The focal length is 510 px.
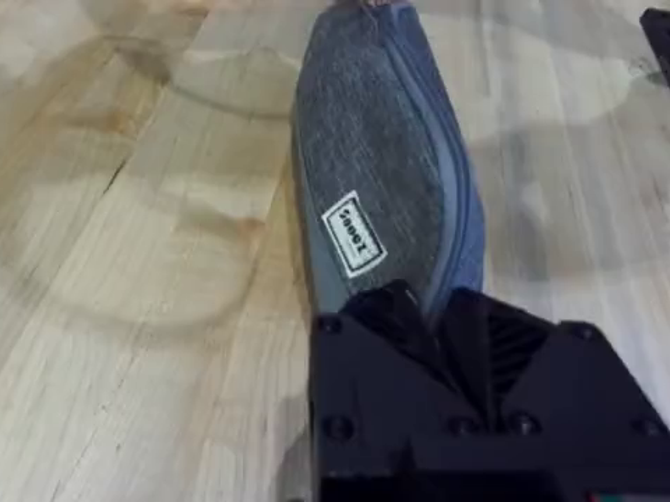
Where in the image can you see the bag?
[388, 195]

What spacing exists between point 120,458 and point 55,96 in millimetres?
235

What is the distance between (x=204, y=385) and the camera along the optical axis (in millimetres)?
217

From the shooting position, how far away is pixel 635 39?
1.579 ft

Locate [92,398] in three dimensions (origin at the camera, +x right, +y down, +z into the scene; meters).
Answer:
(-0.101, 0.061, 0.205)

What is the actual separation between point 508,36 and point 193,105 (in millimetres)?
284

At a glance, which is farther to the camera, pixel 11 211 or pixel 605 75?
pixel 605 75

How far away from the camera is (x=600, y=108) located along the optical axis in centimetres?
40.4

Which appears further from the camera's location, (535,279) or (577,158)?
(577,158)

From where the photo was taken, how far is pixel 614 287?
0.29 metres

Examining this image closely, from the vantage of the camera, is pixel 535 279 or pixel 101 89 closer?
pixel 535 279

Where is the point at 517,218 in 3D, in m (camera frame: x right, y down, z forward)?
(0.109, -0.020, 0.315)

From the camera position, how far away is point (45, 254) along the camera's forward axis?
0.797 feet

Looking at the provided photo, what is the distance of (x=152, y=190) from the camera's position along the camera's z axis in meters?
0.28

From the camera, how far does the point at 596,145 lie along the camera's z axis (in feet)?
1.22

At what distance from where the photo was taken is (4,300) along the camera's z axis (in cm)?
22.4

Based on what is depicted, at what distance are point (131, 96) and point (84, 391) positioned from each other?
201mm

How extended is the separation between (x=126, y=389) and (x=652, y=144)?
38.7 cm
